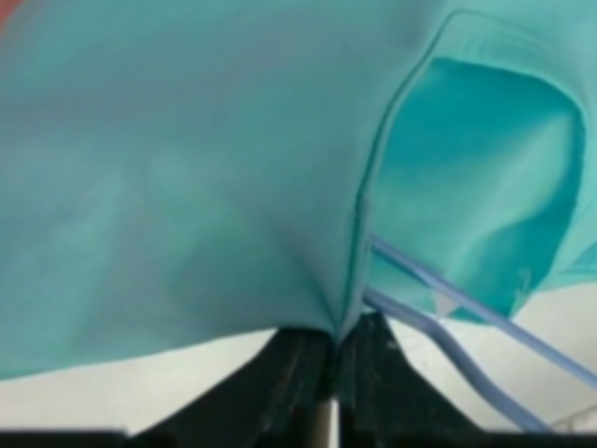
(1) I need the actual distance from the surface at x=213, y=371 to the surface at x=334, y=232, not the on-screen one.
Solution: 21.0 centimeters
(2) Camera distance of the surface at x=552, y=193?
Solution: 27.2 centimeters
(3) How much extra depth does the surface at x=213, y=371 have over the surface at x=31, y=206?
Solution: 15.4 centimeters
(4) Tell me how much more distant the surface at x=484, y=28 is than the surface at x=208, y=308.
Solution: 7.5 centimeters
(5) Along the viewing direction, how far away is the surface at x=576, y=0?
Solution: 25.8 centimeters
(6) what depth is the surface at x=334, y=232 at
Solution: 14.7 centimeters
